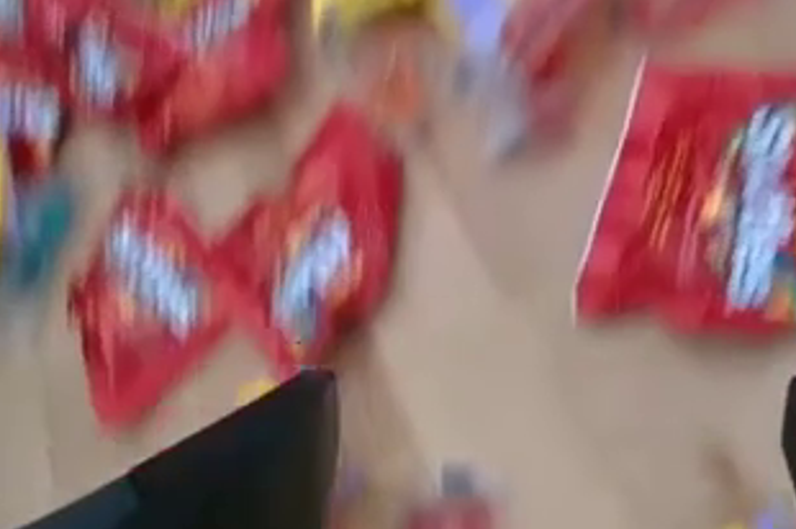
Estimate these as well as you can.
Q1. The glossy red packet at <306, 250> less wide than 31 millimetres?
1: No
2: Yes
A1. 1: No

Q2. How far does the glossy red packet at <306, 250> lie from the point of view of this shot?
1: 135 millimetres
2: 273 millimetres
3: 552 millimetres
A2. 2: 273 millimetres

